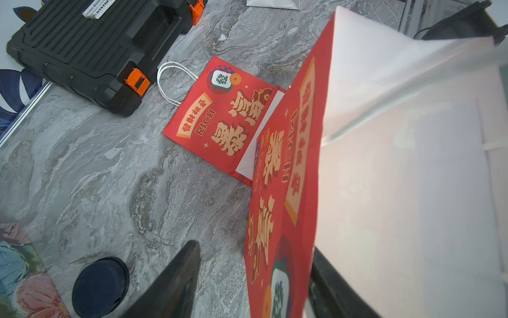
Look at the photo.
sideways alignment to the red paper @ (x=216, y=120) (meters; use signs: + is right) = -0.07
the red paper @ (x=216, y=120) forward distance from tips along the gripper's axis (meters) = 0.30
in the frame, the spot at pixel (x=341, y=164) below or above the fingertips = above
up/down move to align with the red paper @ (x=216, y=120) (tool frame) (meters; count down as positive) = 0.03
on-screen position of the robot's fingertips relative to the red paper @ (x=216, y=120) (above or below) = below
